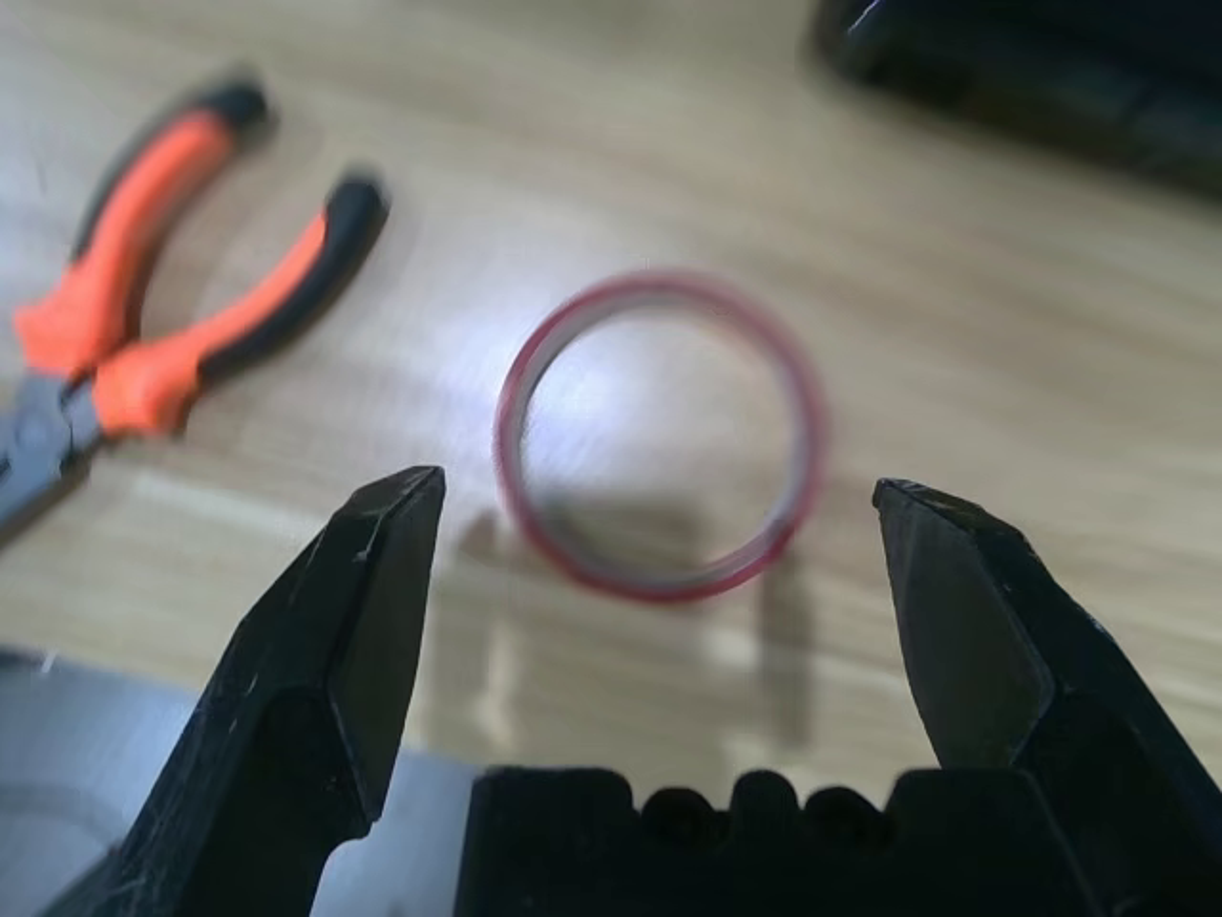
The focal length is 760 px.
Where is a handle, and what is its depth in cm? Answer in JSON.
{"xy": [146, 386], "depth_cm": 19.3}
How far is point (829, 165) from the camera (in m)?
0.21
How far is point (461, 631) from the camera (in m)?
0.20
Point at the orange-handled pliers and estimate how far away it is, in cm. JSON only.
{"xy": [96, 383], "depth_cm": 19.5}
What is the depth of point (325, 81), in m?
0.21
